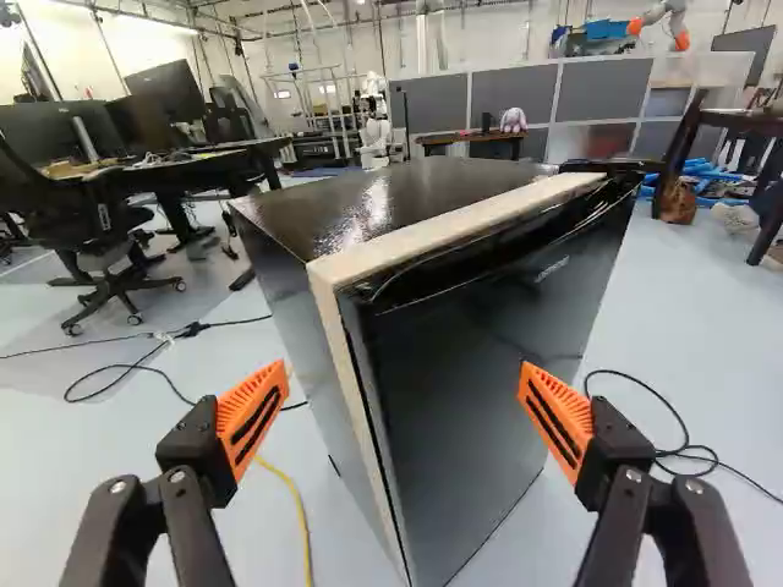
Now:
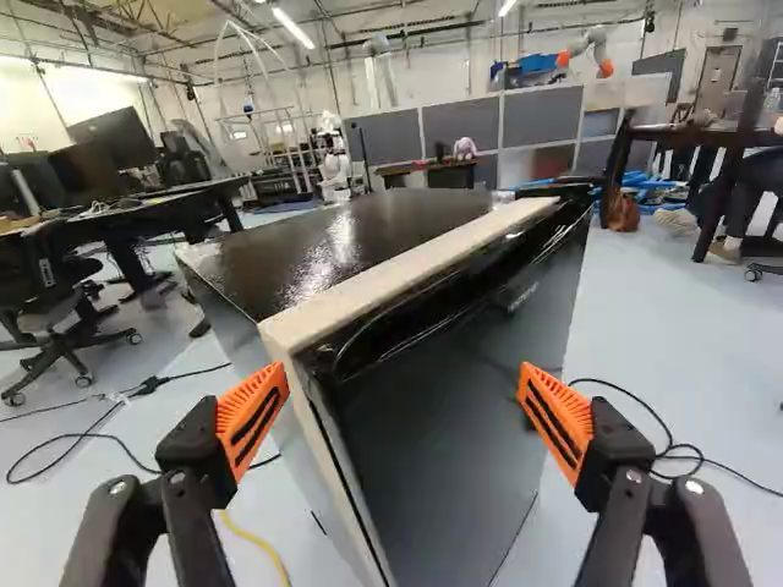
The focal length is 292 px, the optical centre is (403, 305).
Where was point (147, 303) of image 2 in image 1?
[191, 255]
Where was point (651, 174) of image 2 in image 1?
[716, 164]
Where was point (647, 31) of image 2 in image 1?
[735, 2]
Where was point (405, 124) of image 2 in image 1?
[453, 89]
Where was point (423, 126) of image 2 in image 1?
[472, 93]
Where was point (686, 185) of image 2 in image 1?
[754, 180]
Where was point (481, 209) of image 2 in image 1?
[520, 180]
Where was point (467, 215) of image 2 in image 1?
[506, 185]
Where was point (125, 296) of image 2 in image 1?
[172, 246]
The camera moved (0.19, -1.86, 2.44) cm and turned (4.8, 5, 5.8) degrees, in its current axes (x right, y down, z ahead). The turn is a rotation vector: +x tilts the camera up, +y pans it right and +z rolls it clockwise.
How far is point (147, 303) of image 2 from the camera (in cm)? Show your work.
Match in image 1: (191, 255)
Lens distortion: small
With the camera's turn undone = (191, 255) rotated by (-4.8, -5, -5.8) degrees = (148, 301)
Shift in y = 301 - 303 = -2 px, too small to triangulate
Depth by eye ≈ 239.3 cm
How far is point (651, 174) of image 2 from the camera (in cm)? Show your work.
Match in image 1: (716, 164)
Lens distortion: too large to triangulate
Depth by eye ≈ 341.2 cm
